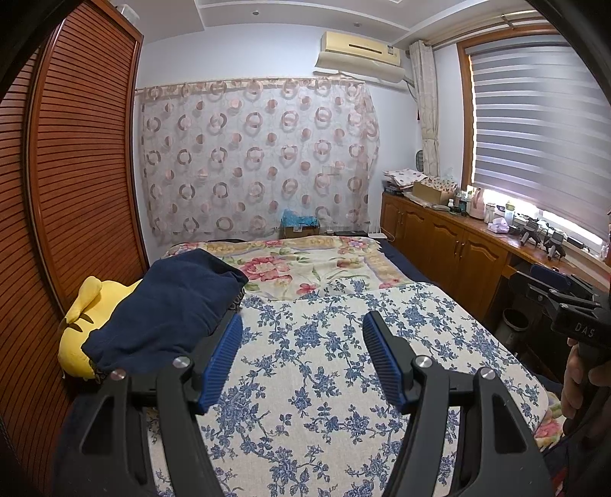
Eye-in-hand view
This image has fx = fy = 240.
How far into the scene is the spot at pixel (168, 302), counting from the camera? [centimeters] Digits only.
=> 32.6
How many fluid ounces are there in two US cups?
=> 16 fluid ounces
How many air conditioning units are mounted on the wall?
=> One unit
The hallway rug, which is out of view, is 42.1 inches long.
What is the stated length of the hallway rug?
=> 42.1 inches
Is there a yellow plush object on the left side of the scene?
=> Yes, a yellow plush object is on the left side, partly covered by dark blue fabric.
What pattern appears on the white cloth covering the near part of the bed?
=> The white cloth has a blue floral pattern with leaves and branches.
